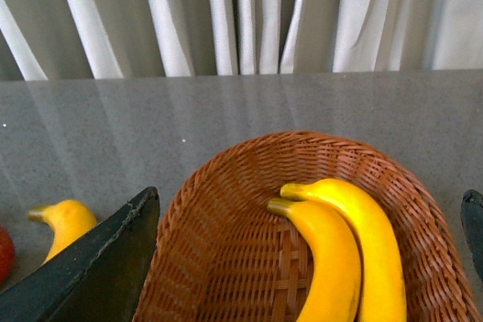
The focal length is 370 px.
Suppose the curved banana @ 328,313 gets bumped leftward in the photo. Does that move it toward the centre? Yes.
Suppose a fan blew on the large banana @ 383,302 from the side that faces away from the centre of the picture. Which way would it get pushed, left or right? Left.
